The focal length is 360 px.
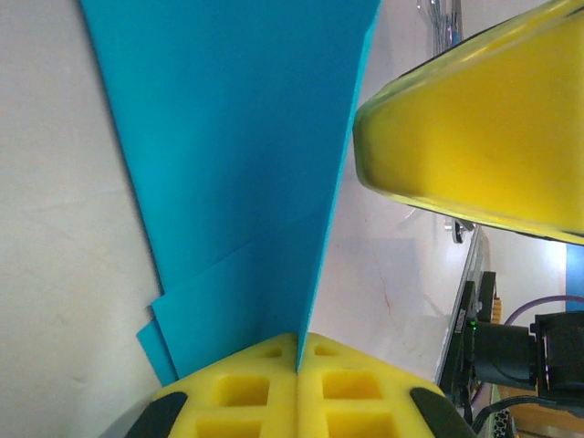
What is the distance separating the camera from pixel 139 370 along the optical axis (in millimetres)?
70

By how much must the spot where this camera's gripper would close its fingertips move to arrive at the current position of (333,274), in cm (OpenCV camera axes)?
(1.5, -1.3, 4.8)

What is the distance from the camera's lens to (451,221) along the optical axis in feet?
1.233

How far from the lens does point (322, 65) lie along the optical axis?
6.2cm

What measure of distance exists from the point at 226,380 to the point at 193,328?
0.012 m

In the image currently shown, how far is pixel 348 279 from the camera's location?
153mm

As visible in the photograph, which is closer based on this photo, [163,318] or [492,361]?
[163,318]

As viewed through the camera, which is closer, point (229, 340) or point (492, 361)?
point (229, 340)

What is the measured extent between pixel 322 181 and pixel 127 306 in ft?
0.146

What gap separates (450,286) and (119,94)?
370mm

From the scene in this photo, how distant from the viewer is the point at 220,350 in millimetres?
78

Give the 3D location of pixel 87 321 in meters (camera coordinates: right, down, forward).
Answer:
(-0.036, 0.018, 0.062)

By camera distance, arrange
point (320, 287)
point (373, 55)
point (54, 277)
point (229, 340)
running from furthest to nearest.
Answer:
1. point (373, 55)
2. point (320, 287)
3. point (229, 340)
4. point (54, 277)

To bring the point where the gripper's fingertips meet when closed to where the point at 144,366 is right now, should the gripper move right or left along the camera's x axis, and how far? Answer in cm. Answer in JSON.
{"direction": "left", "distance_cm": 3.1}

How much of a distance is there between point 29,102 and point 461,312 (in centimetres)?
44.1

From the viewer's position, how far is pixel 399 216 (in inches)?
8.60

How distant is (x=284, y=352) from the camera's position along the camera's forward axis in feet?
0.260

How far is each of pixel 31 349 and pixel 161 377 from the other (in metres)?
0.026

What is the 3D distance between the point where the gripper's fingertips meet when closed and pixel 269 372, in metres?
0.024

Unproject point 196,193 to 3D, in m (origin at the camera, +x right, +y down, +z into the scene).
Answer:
(-0.019, -0.005, 0.071)

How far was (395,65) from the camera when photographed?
0.721 feet

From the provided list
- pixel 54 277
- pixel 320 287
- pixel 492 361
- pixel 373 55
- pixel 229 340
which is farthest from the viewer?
pixel 492 361

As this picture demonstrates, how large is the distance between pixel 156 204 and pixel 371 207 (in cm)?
12.9

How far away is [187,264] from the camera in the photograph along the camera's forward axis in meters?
0.073

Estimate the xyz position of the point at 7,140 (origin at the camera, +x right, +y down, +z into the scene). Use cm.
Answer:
(-4.2, -1.2, 5.3)

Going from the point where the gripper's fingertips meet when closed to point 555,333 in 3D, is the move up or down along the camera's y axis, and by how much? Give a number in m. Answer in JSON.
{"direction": "down", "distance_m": 0.075}

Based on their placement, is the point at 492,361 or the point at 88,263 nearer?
the point at 88,263
